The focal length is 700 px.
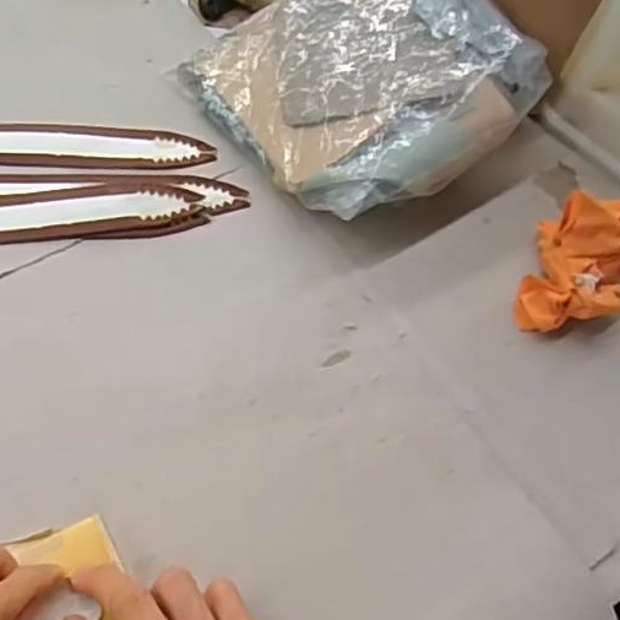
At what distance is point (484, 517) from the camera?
38.8 centimetres

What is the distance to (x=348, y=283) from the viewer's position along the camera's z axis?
0.47 metres

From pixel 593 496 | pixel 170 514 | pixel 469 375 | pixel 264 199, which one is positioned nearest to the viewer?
pixel 170 514

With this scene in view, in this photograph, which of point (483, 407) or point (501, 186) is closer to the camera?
point (483, 407)

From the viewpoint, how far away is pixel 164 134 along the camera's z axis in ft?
1.70

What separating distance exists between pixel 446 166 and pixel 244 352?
0.18 m

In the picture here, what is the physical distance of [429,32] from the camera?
0.53 metres

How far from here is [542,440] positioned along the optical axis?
16.62 inches

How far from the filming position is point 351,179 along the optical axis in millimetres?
465

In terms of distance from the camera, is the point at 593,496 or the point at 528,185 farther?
the point at 528,185

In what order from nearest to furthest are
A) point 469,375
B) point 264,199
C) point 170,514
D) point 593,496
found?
point 170,514
point 593,496
point 469,375
point 264,199

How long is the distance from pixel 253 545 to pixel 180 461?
62 millimetres

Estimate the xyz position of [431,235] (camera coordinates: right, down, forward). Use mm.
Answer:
(85, -52, 506)

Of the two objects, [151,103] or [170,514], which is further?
[151,103]

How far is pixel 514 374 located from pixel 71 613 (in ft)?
0.95

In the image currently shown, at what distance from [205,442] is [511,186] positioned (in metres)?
0.31

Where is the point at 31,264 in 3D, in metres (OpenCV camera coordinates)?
(-0.182, -0.030, 0.445)

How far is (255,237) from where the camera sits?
480 millimetres

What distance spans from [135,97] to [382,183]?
8.43 inches

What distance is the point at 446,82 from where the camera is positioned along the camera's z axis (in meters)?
0.50

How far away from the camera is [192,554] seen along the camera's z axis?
354 mm

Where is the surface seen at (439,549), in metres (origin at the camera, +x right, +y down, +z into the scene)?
(0.068, 0.126, 0.378)

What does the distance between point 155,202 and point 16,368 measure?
144 millimetres
